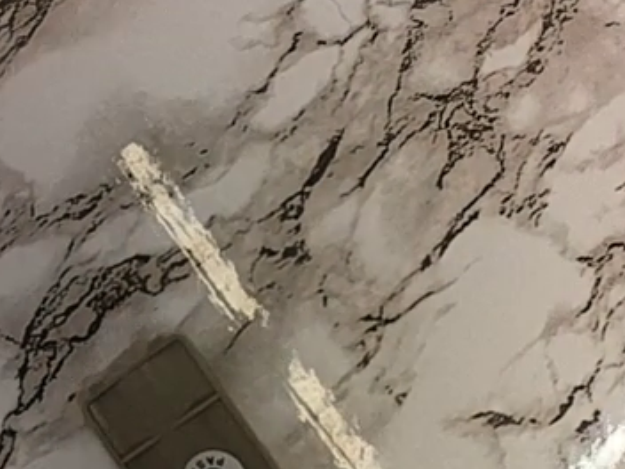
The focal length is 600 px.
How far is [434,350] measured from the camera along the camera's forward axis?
108 mm

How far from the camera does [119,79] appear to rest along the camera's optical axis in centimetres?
11.3

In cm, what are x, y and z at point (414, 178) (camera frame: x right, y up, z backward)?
(2.0, 1.1, -11.5)

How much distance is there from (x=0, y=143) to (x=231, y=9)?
54 mm

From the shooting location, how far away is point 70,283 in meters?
0.104

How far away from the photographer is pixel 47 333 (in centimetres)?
10.1

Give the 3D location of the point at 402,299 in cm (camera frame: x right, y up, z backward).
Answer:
(1.7, -1.2, -11.0)

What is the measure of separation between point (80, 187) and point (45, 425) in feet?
0.147

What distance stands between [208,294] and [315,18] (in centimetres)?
6.1

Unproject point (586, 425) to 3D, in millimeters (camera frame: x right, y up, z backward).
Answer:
(56, -38, -109)

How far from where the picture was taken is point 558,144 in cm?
12.1

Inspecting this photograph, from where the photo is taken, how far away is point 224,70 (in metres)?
0.116

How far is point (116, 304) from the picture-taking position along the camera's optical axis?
10.4cm

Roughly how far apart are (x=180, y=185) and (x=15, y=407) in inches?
2.03

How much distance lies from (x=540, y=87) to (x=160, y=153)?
82 mm

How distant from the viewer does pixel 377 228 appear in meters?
0.112

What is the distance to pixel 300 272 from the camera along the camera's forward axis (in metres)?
0.109

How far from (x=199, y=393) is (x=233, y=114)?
0.173 ft
